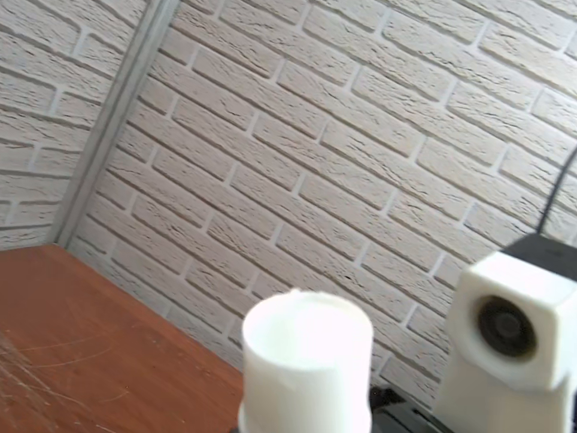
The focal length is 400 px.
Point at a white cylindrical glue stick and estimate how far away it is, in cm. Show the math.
Location: (308, 332)
Edge pixels: (238, 423), (370, 425)
Apparent size = sqrt((370 - 238)^2 + (425 - 423)^2) = 132 px
Physical size ≈ 2.4 cm
Distance = focal length * physical size / apparent size = 400 * 2.4 / 132 = 7.3 cm
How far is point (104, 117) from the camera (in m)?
0.730
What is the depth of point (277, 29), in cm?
68.9
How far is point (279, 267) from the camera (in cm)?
71.0
